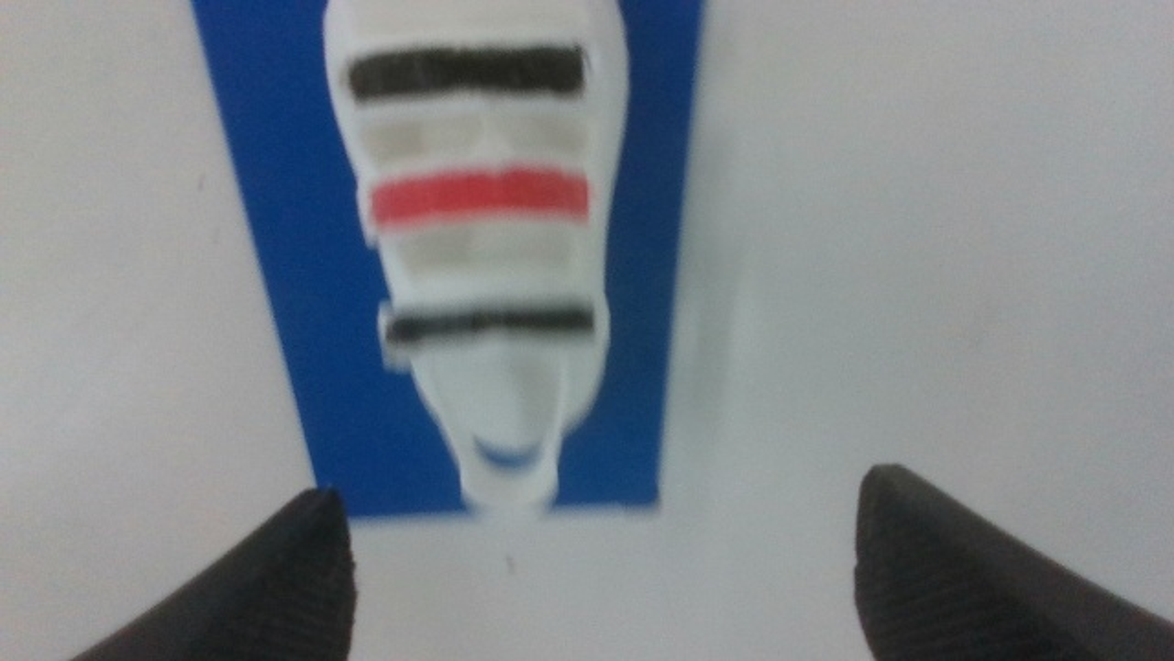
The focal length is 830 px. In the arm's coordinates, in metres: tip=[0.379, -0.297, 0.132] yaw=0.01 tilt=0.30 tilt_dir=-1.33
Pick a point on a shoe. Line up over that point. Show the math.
Shoe: pixel (481, 239)
Where the gripper would land: (581, 265)
Offset right in the image ≈ -0.019 m
Offset up in the image ≈ 0.008 m
Image right, in the arm's axes = (cos(yaw), sin(yaw)) = (cos(0.01), sin(0.01)) = (1.000, 0.010)
Image up, in the arm's axes = (-sin(yaw), cos(yaw)) = (-0.010, 1.000)
Move = offset right * image right + offset up * image up = -0.019 * (1.000, 0.010) + 0.008 * (-0.010, 1.000) = (-0.019, 0.008) m
Target = tip + move = (0.379, -0.297) + (-0.019, 0.008) = (0.360, -0.289) m
Length of the move = sqrt((-0.019)^2 + 0.008^2) = 0.021 m
Lined up before moving (within 0.02 m)? 0.021 >= 0.02, so no
